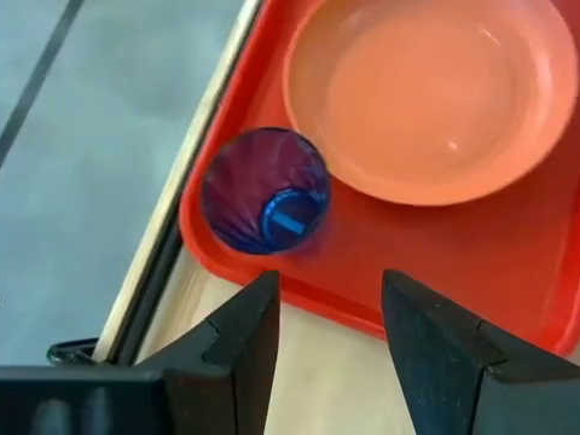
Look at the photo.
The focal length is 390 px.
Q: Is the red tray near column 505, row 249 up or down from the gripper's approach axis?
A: Go down.
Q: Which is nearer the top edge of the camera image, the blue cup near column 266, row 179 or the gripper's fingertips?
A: The blue cup near column 266, row 179 is nearer the top of the camera image than the gripper's fingertips.
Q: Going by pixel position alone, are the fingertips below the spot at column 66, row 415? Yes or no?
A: No.
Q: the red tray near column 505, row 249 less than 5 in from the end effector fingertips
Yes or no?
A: No.
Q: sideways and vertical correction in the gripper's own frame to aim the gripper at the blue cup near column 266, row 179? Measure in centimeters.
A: Go 4.1 cm left and 2.7 cm down.
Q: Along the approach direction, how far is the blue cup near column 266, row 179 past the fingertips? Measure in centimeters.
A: The blue cup near column 266, row 179 is 23.8 cm ahead.
